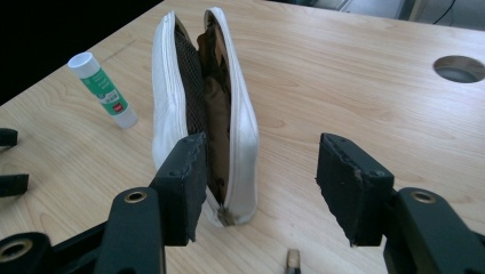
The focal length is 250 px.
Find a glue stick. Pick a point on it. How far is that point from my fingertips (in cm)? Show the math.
Where the fingertips would meet: pixel (261, 151), depth: about 11.2 cm
Glue stick: pixel (82, 64), depth: about 24.3 cm
Forward = object depth - fingertip depth = 24.3 - 11.2 = 13.1 cm
Right of the fingertips: about -16.5 cm
Down from the fingertips: about -7.8 cm
Total distance = sqrt(forward^2 + right^2 + down^2) = sqrt(13.1^2 + (-16.5)^2 + (-7.8)^2) = 22.5 cm
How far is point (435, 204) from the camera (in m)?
0.061
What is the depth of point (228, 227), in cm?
21.3
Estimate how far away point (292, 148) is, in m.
0.251
